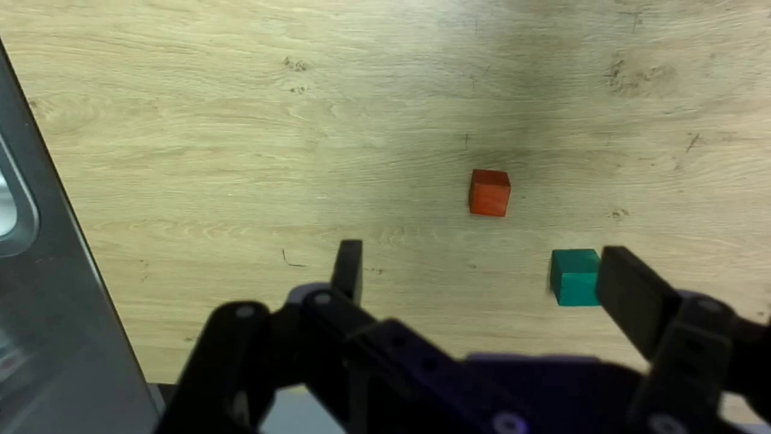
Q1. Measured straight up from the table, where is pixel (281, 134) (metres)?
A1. 0.000 m

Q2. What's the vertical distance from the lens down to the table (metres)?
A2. 0.481 m

